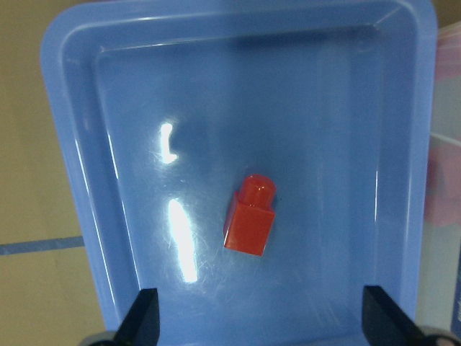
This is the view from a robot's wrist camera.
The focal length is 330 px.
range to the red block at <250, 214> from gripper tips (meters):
0.09
